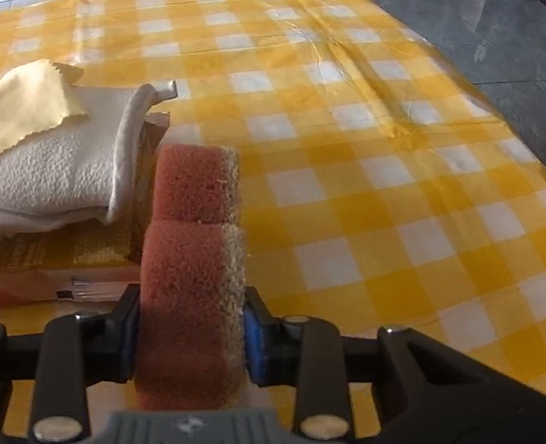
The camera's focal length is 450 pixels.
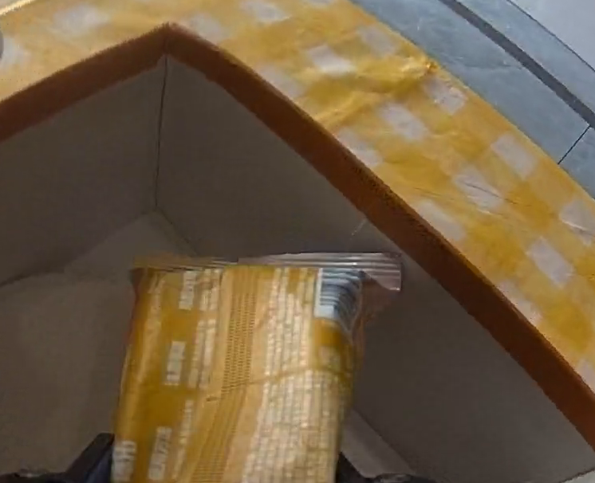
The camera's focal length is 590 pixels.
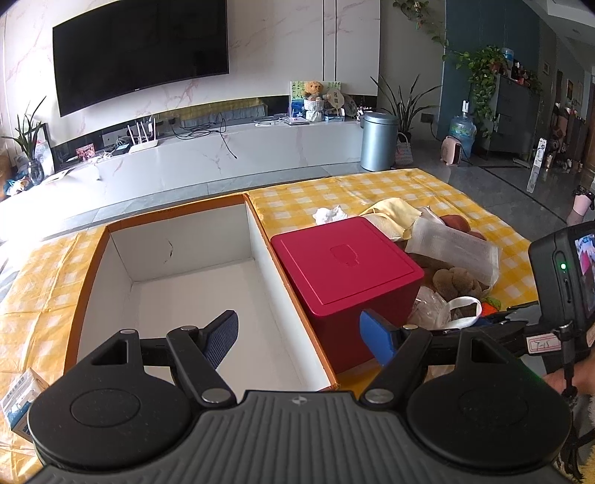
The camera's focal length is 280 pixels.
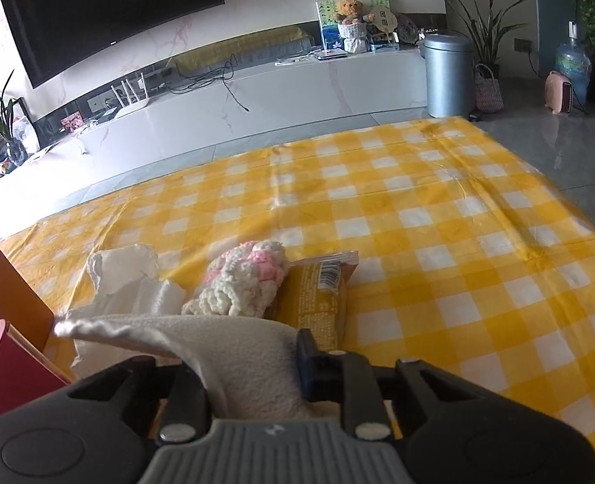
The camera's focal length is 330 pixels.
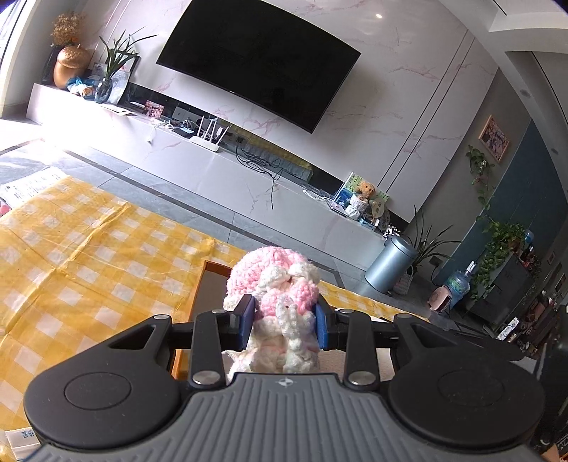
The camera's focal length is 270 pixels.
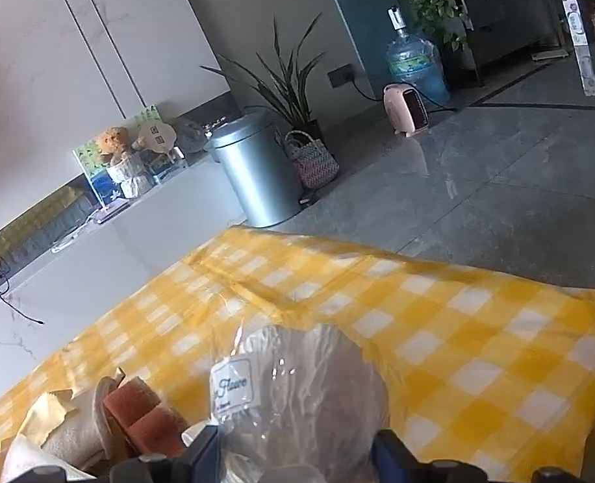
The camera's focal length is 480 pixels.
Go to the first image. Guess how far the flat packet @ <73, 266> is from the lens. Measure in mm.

Approximately 185mm

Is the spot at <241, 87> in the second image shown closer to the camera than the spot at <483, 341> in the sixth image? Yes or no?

Yes

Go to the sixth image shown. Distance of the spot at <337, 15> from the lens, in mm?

Approximately 2392mm

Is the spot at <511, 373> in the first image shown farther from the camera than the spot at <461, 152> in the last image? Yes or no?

No

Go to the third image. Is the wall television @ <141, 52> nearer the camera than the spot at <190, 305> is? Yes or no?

No

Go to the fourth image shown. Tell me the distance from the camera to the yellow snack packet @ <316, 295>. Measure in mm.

Approximately 212mm

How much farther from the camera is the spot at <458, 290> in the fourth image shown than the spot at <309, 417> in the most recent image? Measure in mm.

103mm

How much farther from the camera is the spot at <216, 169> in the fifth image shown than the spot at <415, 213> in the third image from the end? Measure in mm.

1277mm

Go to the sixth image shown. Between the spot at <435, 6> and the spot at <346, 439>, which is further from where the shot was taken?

The spot at <435, 6>

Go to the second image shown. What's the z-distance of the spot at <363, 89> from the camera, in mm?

Approximately 362mm

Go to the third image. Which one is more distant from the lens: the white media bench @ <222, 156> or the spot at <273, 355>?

The white media bench @ <222, 156>

